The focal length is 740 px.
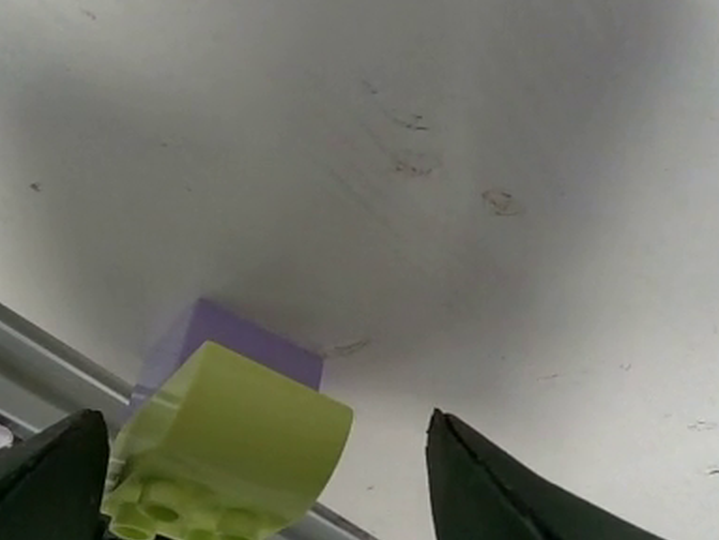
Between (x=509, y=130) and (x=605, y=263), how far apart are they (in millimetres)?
32

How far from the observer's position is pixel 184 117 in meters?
0.114

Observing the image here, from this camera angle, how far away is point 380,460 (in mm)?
190

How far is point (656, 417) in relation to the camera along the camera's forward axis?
0.159 metres

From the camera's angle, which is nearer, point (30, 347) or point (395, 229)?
point (395, 229)

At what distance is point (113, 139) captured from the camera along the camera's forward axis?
11.9 cm

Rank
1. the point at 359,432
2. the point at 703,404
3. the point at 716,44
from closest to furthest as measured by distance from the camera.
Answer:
1. the point at 716,44
2. the point at 703,404
3. the point at 359,432

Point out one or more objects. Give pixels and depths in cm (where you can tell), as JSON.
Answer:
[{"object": "light purple brick", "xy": [241, 344]}, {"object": "pale yellow-green brick", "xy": [231, 443], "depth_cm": 12.6}]

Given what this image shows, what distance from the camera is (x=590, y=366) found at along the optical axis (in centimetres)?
14.9

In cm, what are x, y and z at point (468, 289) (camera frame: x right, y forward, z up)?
(2.0, 13.6, -0.4)

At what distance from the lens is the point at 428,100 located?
0.352 feet

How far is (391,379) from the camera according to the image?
0.161 meters

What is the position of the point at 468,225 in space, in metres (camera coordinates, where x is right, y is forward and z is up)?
(0.018, 0.125, 0.007)

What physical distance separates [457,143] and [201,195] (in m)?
0.044

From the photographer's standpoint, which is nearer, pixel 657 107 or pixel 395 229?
pixel 657 107

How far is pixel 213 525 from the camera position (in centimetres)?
13.4

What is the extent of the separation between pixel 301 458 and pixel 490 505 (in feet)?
0.136

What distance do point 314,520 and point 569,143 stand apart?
0.157 meters
